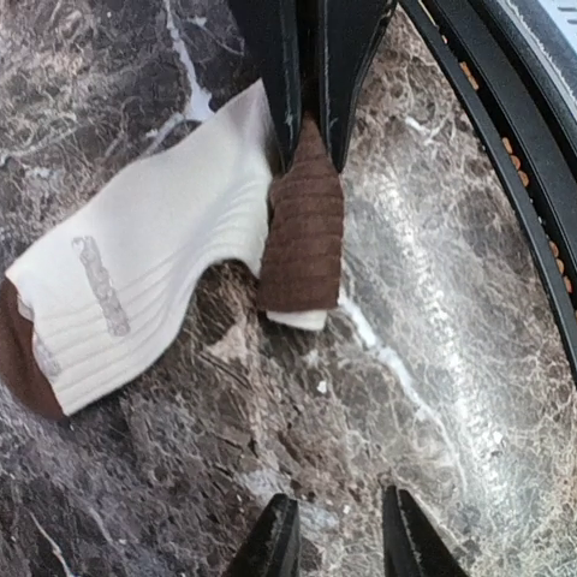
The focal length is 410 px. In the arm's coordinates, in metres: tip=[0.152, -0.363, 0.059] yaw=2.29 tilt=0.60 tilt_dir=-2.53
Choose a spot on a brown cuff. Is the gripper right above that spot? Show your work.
Brown cuff: pixel (18, 369)
Spot straight below the gripper: (332, 463)
Gap right in the image ≈ -0.125 m
Gap up in the image ≈ 0.031 m
Image right, in the arm's axes = (cos(yaw), sin(yaw)) = (cos(2.29), sin(2.29)) = (-0.659, 0.752)
Image up, in the arm's axes = (-sin(yaw), cos(yaw)) = (-0.752, -0.659)
Move = gap right * image right + gap up * image up = -0.125 * (-0.659, 0.752) + 0.031 * (-0.752, -0.659) = (0.059, -0.114) m
Goal = tip + move = (0.152, -0.363) + (0.059, -0.114) = (0.211, -0.477) m
Distance to move = sqrt(0.059^2 + (-0.114)^2) = 0.128 m
Lined up (within 0.02 m)? 0.128 >= 0.02, so no
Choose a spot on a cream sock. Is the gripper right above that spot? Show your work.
Cream sock: pixel (106, 283)
Spot straight below the gripper: (332, 463)
Gap right in the image ≈ -0.087 m
Gap up in the image ≈ 0.067 m
Image right, in the arm's axes = (cos(yaw), sin(yaw)) = (cos(2.29), sin(2.29)) = (-0.659, 0.752)
Image up, in the arm's axes = (-sin(yaw), cos(yaw)) = (-0.752, -0.659)
Move = gap right * image right + gap up * image up = -0.087 * (-0.659, 0.752) + 0.067 * (-0.752, -0.659) = (0.007, -0.110) m
Goal = tip + move = (0.152, -0.363) + (0.007, -0.110) = (0.159, -0.473) m
Distance to move = sqrt(0.007^2 + (-0.110)^2) = 0.110 m
Lined up (within 0.02 m)? 0.110 >= 0.02, so no
